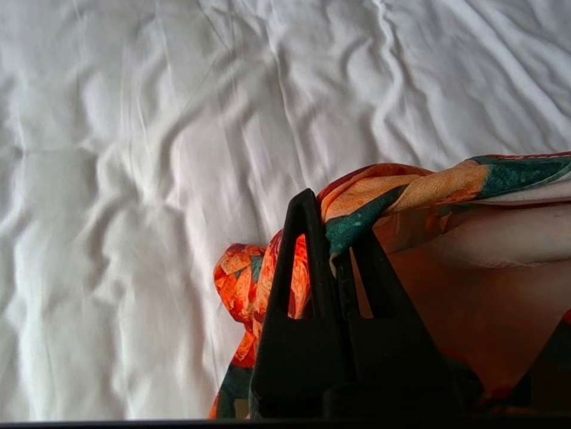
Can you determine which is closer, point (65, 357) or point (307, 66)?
point (65, 357)

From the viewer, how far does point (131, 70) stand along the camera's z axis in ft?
1.174

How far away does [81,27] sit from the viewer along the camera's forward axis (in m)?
0.361

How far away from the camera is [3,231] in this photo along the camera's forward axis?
0.980ft

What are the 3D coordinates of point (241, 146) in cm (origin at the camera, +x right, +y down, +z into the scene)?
(-4.0, -6.1, 35.1)

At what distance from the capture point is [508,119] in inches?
15.67

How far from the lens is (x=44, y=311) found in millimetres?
283

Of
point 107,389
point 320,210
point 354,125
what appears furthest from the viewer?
point 354,125

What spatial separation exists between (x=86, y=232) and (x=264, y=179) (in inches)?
6.01

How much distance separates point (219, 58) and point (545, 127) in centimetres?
34.3

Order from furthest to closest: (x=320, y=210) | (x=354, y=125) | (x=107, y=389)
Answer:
(x=354, y=125), (x=107, y=389), (x=320, y=210)

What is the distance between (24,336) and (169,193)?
14.9 centimetres

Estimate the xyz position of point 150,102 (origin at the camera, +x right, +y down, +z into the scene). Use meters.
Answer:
(-0.123, -0.102, 0.352)

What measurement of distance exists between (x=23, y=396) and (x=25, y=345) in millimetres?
34

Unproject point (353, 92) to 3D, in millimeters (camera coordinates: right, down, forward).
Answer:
(67, -122, 385)

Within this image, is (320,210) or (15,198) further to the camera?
(15,198)

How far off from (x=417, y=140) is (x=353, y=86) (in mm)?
84

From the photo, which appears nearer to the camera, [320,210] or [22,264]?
[320,210]

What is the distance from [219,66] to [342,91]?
0.123 m

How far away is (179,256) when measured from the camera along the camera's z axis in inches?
12.35

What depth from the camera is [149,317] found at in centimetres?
29.4

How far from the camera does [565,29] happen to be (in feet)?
1.439

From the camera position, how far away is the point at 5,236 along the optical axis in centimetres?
29.8
